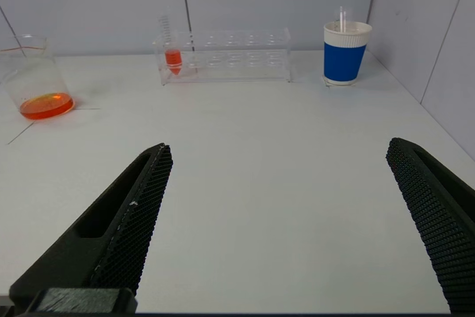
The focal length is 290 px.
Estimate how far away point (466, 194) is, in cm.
8.8
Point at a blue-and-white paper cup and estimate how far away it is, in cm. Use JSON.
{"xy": [344, 43], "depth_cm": 45.4}
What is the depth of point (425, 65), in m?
0.436
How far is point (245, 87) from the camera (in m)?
0.509
